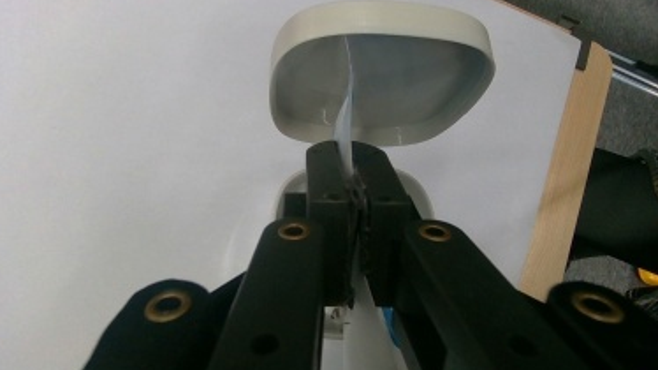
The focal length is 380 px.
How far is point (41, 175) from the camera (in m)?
0.26
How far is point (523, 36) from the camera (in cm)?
33.3
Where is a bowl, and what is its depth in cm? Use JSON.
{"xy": [384, 78], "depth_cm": 13.3}
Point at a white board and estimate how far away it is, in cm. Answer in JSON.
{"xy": [102, 104], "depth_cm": 27.7}
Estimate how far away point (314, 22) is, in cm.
10.5
